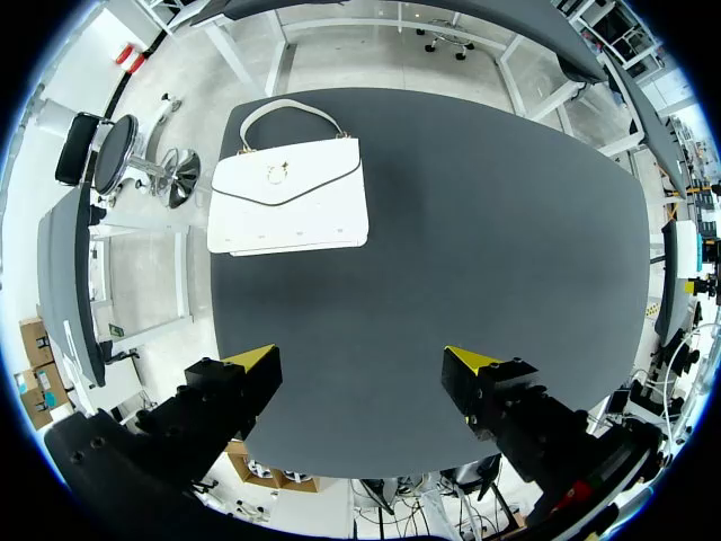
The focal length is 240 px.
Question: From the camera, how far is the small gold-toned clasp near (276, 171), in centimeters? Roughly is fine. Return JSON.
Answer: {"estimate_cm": 25}

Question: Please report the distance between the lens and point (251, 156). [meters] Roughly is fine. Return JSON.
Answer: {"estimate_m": 0.26}

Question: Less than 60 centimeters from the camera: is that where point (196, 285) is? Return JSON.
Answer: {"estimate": false}

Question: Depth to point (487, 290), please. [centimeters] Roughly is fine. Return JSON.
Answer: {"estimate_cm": 32}

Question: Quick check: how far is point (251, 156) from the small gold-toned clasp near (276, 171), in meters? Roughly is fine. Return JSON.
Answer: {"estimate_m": 0.05}

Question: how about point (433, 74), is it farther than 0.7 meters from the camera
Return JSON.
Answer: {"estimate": true}

